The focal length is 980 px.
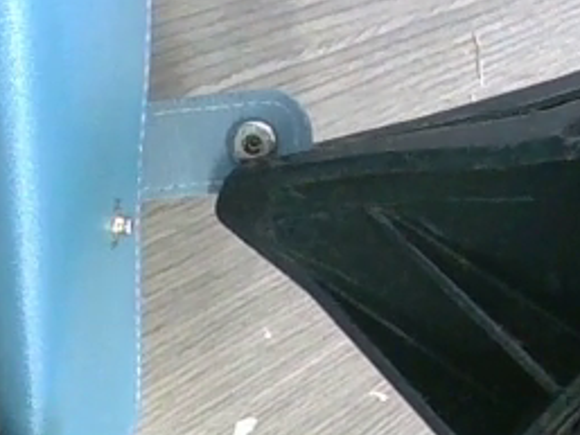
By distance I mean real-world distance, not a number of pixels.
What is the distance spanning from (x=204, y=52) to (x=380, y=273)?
3.06 inches

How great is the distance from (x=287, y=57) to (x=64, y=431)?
152 millimetres

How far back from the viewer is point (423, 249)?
0.190 m

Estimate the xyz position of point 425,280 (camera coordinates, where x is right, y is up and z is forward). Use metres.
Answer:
(0.024, -0.012, 0.193)

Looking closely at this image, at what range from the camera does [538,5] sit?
0.379 m

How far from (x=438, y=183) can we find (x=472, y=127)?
0.012m

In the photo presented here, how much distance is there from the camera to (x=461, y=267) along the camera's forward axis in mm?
188

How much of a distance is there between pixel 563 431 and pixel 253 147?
3.14 inches

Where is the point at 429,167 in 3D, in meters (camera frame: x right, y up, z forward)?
(0.023, 0.008, 0.182)

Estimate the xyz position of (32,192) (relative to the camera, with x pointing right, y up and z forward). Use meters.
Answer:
(-0.034, 0.004, 0.126)

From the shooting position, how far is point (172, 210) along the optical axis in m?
0.238

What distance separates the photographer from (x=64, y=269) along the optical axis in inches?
5.32

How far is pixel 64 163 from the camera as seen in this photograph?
13.2 centimetres

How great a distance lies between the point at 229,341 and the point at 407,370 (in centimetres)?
7.1

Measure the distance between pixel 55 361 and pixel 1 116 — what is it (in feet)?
0.120

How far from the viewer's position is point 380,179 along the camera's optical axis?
18.9cm

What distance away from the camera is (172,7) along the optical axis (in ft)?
0.768

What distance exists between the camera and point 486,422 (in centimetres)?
19.0
